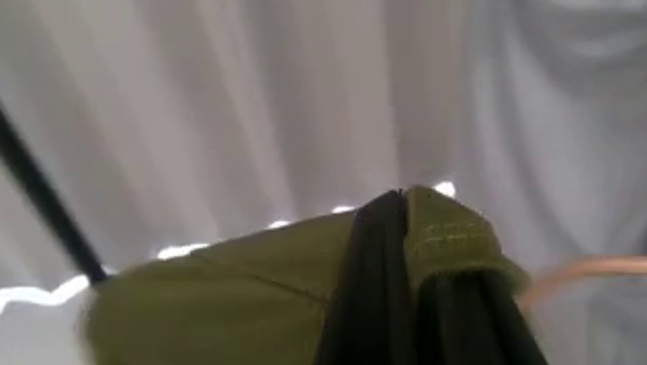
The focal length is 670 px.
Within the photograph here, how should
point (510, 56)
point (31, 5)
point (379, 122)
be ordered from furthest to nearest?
1. point (379, 122)
2. point (31, 5)
3. point (510, 56)

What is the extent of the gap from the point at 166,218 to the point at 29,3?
532mm

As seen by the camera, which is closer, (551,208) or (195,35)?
(551,208)

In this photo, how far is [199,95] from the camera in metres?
1.200

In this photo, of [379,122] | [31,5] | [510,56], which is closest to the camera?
[510,56]

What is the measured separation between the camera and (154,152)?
1.285 meters

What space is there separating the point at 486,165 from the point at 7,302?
127.2 centimetres

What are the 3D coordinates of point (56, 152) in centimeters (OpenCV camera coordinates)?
(-48.0, -5.2, 122.2)

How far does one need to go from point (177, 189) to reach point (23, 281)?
445mm

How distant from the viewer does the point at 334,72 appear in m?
1.218

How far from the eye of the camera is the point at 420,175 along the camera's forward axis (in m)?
1.445

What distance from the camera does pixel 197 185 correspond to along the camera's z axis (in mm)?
1363

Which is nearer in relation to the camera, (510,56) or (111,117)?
(510,56)

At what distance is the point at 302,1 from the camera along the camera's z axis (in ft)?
3.613

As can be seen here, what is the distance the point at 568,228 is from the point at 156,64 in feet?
2.510

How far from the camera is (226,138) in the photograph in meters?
1.285

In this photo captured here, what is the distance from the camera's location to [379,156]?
1.395 meters

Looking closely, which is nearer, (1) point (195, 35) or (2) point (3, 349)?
(1) point (195, 35)

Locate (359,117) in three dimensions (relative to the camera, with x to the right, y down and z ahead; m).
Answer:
(0.072, -0.123, 1.306)

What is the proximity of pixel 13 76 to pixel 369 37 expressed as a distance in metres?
0.592

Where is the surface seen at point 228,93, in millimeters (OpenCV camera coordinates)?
(-168, -157, 1210)

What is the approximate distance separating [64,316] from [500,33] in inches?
49.96

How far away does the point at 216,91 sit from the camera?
3.944 feet
